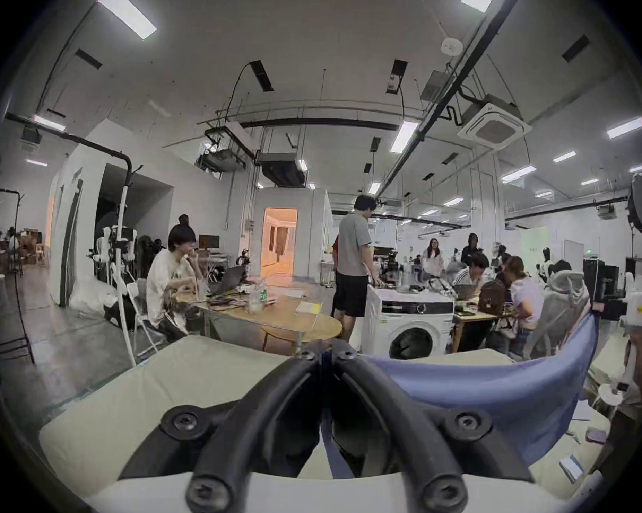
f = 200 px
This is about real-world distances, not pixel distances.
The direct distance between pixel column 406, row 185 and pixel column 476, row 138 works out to 578 centimetres.
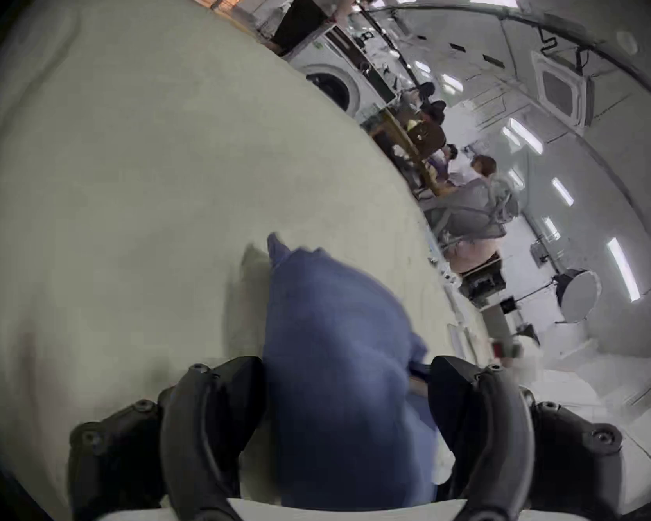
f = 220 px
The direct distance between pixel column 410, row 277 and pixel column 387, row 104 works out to 120 centimetres.
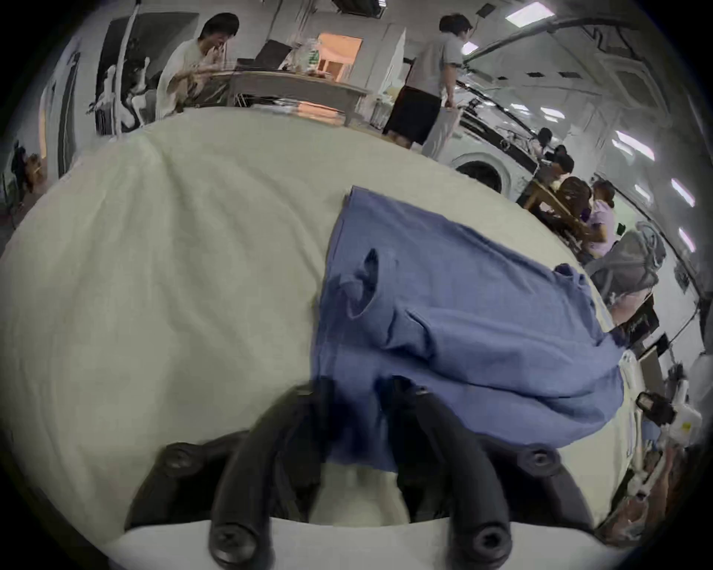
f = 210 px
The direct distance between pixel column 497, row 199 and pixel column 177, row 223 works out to 89 centimetres.
